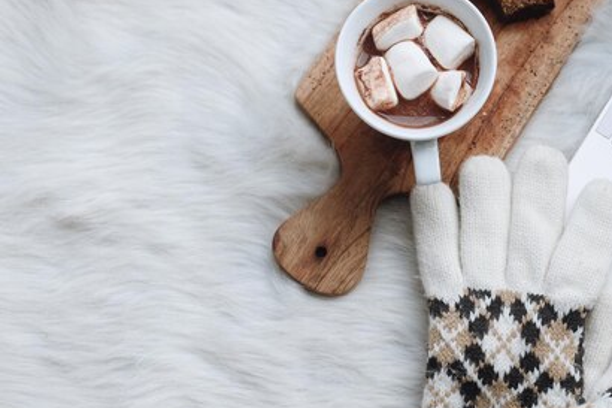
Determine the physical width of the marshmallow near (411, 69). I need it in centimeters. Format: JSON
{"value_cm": 2.3}
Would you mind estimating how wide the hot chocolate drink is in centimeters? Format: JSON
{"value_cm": 7.0}
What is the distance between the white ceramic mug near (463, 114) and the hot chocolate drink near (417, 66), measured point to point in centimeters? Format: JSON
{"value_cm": 3.7}
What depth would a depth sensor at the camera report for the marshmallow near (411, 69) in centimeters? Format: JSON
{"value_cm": 84.2}
